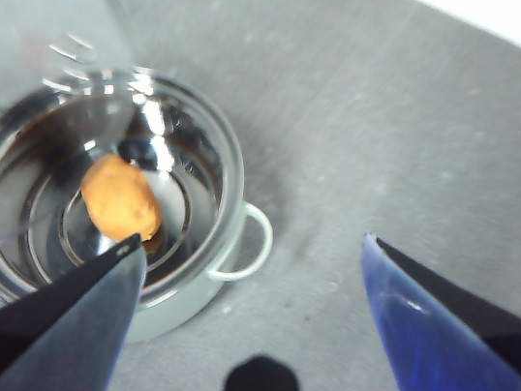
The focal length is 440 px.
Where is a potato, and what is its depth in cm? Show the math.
Position in the image: (122, 199)
Endpoints: (89, 215), (149, 186)
Span in pixels = √((149 - 89)² + (215 - 186)²) = 67 px
Real span ≈ 5.9 cm
Depth = focal length · real span / span in pixels = 440 · 5.9 / 67 = 38.7 cm
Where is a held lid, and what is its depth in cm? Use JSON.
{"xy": [35, 37], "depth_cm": 61.7}
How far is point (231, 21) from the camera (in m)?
0.653
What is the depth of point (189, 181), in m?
0.464
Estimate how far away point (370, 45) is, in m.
0.647
